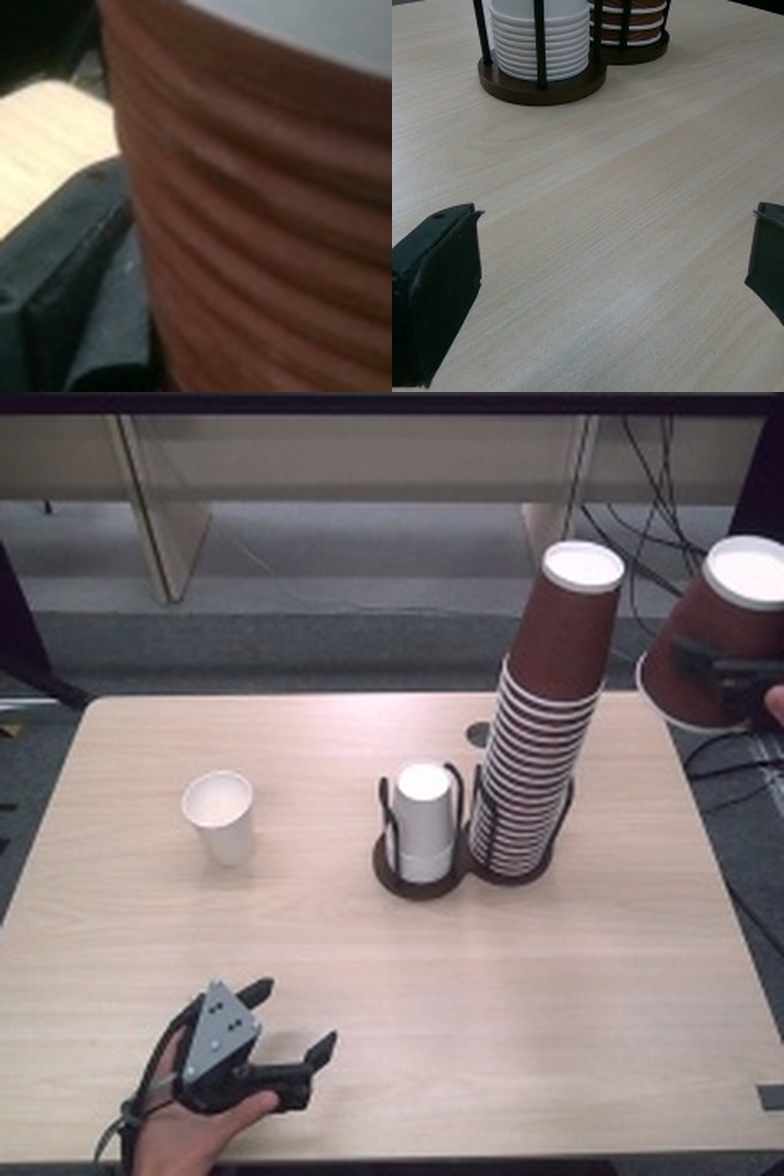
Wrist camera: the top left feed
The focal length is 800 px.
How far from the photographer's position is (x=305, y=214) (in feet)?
0.153

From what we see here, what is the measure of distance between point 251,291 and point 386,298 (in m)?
0.010

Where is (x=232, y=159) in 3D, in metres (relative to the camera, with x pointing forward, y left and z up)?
(0.048, -0.002, 0.002)

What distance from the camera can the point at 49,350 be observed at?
7.3 cm

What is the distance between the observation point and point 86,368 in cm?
7.4

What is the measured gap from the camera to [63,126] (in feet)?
2.657

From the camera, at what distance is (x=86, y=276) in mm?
79

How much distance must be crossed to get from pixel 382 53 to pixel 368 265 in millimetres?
13

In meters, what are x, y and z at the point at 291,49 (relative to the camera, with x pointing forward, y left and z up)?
(0.042, -0.005, 0.008)

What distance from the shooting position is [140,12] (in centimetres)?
5.0

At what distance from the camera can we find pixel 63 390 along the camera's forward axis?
7.5 centimetres

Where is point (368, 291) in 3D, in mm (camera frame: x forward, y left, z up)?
(47, -10, -6)

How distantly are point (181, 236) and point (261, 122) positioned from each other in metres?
0.014

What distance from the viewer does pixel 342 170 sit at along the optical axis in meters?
0.044

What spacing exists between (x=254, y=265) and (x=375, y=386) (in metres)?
0.011

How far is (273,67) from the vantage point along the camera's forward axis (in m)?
0.043
